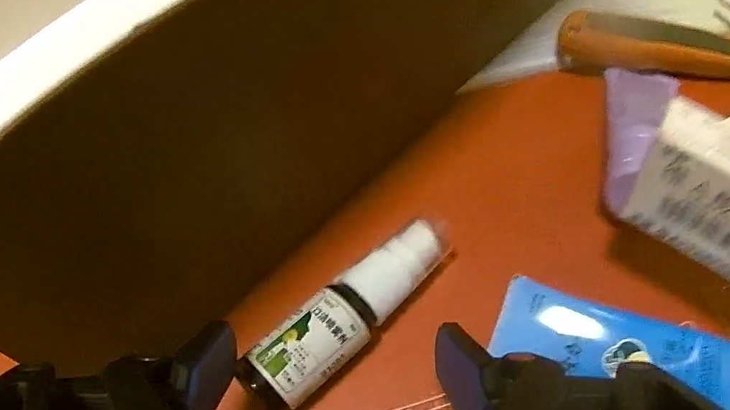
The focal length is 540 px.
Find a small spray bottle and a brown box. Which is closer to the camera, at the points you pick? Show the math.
Small spray bottle: at (316, 341), depth: about 16.3 cm
Brown box: at (104, 116), depth: about 10.4 cm
Compare the depths: 10.4 < 16.3
Closer to the camera: brown box
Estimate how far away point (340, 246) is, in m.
0.21
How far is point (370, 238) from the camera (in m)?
0.21
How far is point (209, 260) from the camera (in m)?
0.17
